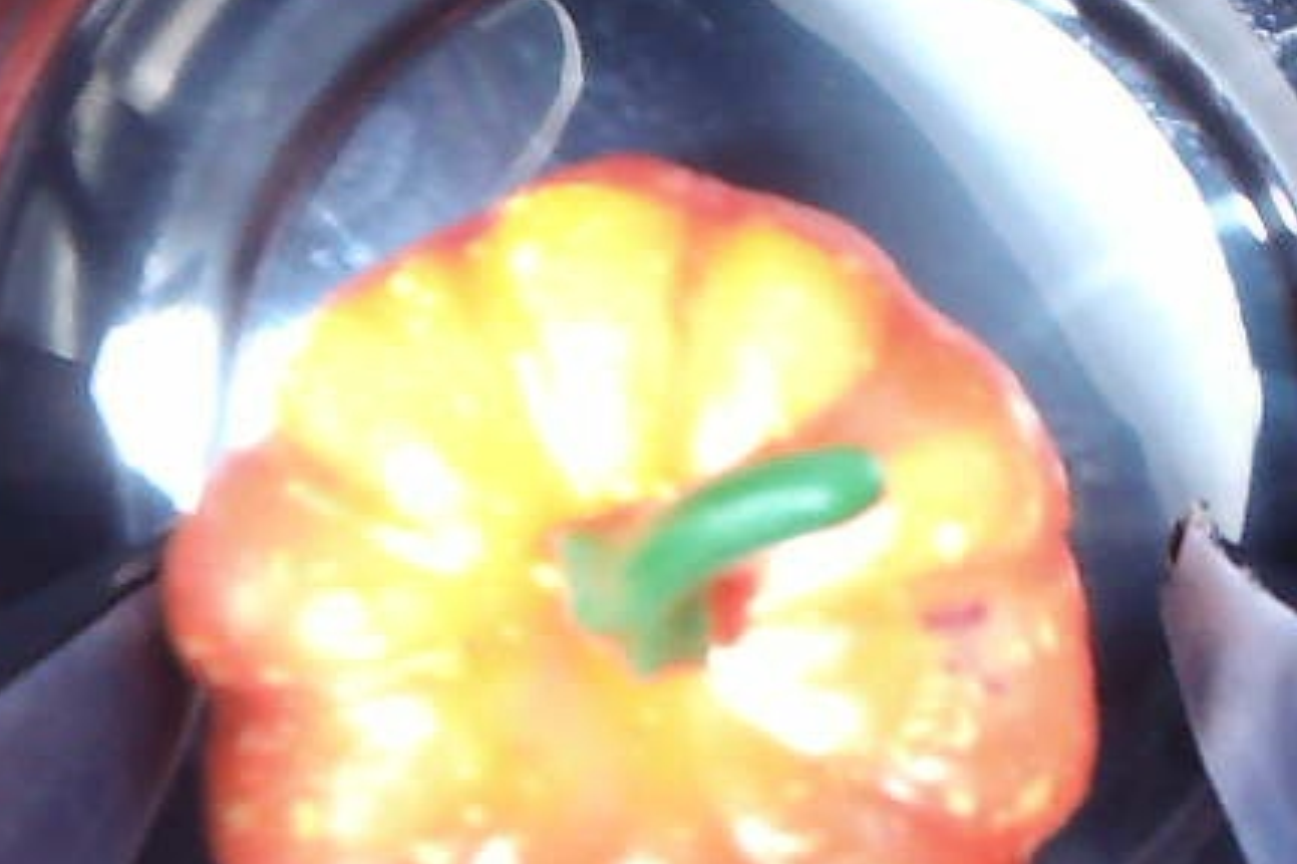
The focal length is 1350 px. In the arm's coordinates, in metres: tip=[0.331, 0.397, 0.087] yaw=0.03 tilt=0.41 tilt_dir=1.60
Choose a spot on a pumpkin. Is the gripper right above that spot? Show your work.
Pumpkin: at (630, 603)
Spot straight below the gripper: (697, 556)
Offset right in the image ≈ -0.005 m
Offset up in the image ≈ 0.004 m
Image right, in the arm's axes = (cos(yaw), sin(yaw)) = (cos(0.03), sin(0.03)) = (1.000, 0.030)
Image up, in the arm's axes = (-sin(yaw), cos(yaw)) = (-0.030, 1.000)
Move = offset right × image right + offset up × image up = -0.005 × (1.000, 0.030) + 0.004 × (-0.030, 1.000) = (-0.005, 0.004) m
New position = tip + move = (0.331, 0.397) + (-0.005, 0.004) = (0.326, 0.401) m
Length of the move = √((-0.005)² + 0.004²) = 0.006 m
Lined up (within 0.02 m)? 0.006 < 0.02, so yes
